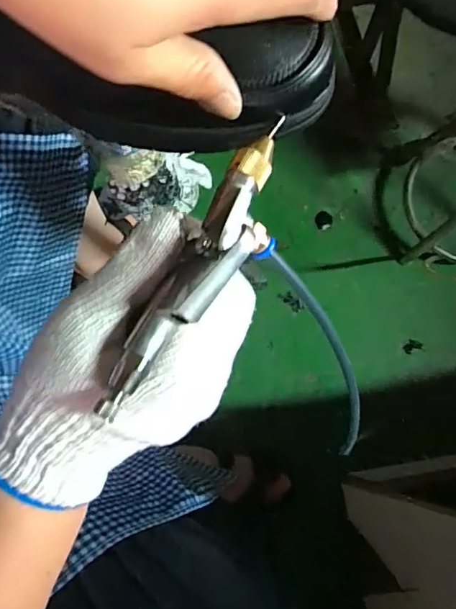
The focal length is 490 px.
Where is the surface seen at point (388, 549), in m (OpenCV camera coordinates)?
(0.236, 0.359, 0.715)

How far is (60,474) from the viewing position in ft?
0.680

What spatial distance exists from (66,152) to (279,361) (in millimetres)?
503

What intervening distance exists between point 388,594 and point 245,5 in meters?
0.806

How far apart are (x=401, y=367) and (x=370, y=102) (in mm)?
484

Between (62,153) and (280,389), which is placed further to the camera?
(280,389)

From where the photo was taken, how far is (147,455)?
0.581 m

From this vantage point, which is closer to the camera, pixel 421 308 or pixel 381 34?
pixel 381 34

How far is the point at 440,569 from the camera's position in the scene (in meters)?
0.626

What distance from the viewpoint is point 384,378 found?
2.841ft

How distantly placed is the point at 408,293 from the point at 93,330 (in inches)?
33.78

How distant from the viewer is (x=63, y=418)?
19.7 cm

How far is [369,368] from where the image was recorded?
87.4cm

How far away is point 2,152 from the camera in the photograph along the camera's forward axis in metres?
0.479

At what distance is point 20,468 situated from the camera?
20.4 cm

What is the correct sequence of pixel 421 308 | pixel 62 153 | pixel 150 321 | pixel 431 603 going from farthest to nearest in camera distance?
pixel 421 308 → pixel 431 603 → pixel 62 153 → pixel 150 321

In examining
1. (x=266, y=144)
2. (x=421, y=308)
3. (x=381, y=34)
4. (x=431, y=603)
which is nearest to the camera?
(x=266, y=144)

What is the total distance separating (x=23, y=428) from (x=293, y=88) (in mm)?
184

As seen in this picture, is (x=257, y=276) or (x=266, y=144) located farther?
(x=257, y=276)

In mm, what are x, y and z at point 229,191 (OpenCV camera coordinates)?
(0, -47, 203)

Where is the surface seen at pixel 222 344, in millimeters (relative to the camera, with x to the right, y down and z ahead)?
(-2, 18, 217)

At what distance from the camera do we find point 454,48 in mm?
1035
